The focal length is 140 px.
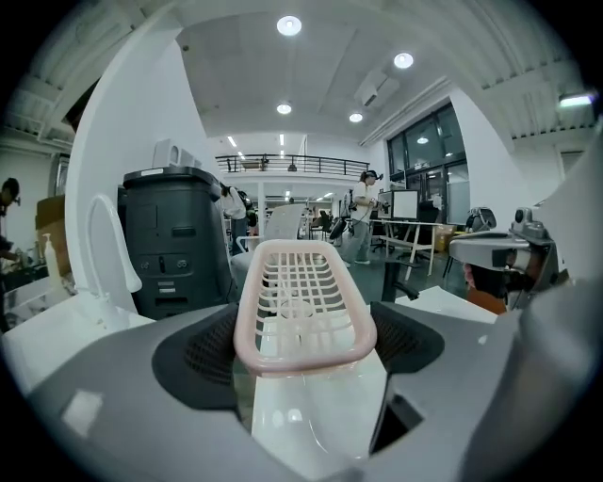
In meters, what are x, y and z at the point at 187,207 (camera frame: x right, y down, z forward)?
(-0.565, -0.157, 0.572)

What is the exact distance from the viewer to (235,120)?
14.380 ft

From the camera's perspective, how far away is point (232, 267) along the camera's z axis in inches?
42.86

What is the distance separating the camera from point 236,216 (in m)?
2.075

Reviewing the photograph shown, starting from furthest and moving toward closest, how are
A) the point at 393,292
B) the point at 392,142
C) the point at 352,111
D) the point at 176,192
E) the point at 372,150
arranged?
the point at 372,150 → the point at 392,142 → the point at 352,111 → the point at 176,192 → the point at 393,292

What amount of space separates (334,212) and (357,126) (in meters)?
3.905

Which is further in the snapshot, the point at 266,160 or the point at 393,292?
the point at 266,160

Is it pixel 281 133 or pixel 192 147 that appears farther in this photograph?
pixel 281 133

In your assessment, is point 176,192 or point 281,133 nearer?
point 176,192

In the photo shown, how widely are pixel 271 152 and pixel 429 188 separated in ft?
21.353

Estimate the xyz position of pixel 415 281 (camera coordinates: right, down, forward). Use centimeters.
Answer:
(140.4, 53.3, 148.1)

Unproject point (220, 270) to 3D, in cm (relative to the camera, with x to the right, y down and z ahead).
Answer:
(-49.1, 18.3, 76.1)

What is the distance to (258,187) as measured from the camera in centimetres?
515.1

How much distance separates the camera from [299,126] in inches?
197.11

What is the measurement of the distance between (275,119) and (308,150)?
186.6 centimetres

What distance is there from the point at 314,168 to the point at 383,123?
10.980 feet

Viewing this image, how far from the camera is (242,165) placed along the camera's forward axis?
17.185 feet

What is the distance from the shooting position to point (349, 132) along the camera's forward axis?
5.212 metres

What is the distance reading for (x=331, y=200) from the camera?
5930mm

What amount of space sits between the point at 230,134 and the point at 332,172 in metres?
4.792

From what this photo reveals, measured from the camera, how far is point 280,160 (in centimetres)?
551.6

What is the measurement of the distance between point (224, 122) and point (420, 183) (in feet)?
25.763

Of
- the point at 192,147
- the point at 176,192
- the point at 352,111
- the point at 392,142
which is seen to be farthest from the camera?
the point at 392,142
